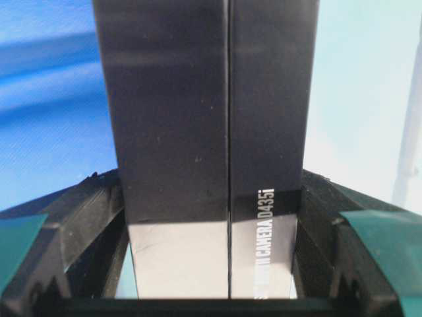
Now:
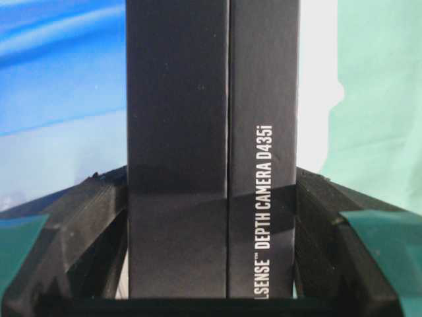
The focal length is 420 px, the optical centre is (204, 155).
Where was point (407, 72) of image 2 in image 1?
out of view
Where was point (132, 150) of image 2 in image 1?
moved
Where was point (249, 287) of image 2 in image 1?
out of view
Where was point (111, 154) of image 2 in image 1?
hidden
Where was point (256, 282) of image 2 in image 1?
out of view
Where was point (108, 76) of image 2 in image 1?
[96, 154]
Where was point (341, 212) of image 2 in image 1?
on the gripper
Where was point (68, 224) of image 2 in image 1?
on the gripper
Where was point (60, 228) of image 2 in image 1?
on the gripper
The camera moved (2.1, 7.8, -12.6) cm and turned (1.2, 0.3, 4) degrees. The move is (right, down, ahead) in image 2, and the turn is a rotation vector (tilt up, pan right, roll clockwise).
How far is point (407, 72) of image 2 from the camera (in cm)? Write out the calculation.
In image 1: out of view, so can't triangulate
Depth ≈ 48.7 cm
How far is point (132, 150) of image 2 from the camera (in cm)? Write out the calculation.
In image 1: it moved, so can't triangulate
Depth ≈ 12.8 cm
